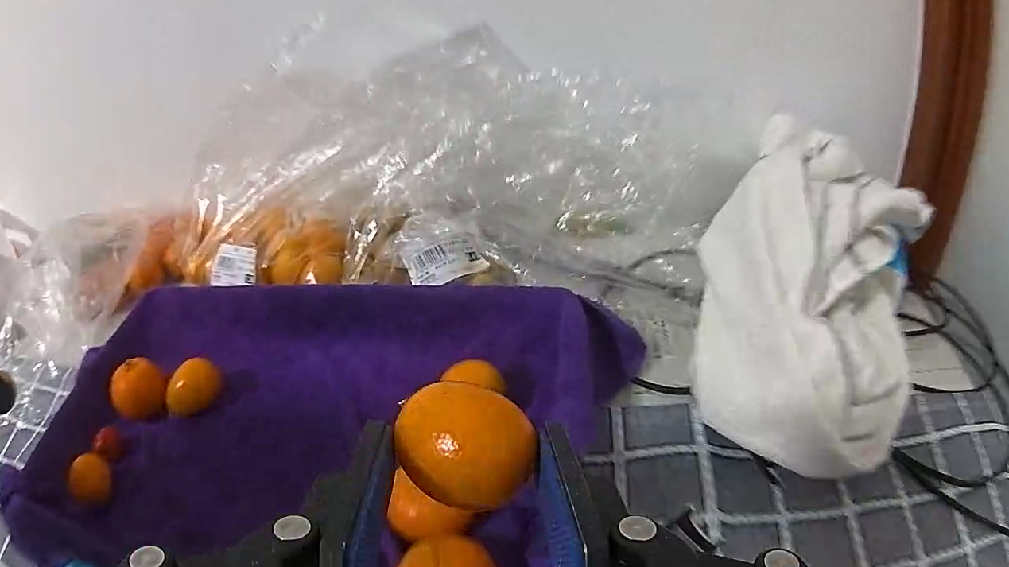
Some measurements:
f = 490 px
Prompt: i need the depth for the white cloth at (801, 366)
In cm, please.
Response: 17.6 cm

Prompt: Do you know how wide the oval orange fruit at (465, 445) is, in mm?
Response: 34 mm

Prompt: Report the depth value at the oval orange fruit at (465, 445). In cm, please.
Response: 10.5 cm

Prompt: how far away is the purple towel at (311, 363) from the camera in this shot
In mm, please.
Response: 302 mm

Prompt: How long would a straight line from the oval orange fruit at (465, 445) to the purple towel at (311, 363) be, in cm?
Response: 22.1 cm

